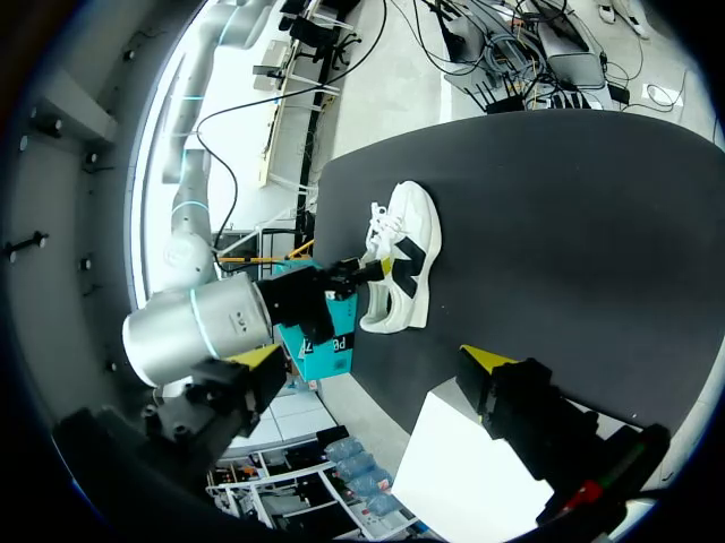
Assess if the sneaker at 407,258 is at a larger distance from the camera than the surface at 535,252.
yes

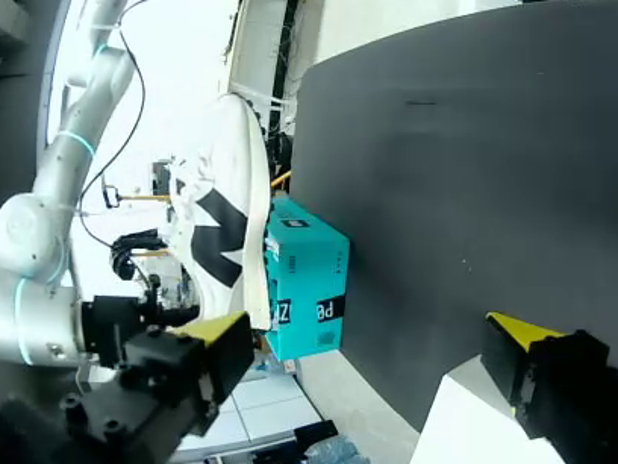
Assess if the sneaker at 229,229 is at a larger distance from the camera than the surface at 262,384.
no

